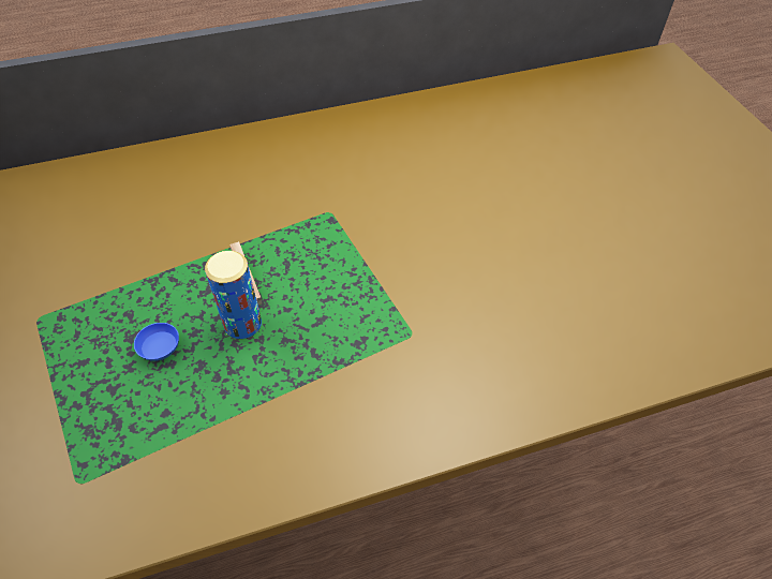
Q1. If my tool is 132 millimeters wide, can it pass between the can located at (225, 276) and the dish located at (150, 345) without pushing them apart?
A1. No.

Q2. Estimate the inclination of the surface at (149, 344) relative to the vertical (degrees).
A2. 89

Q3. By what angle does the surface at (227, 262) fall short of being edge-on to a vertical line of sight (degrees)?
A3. 90

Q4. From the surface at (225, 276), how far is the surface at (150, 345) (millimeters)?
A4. 182

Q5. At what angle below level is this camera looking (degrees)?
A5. 52

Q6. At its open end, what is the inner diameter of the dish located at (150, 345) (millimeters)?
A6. 58

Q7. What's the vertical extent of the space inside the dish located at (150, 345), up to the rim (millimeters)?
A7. 13

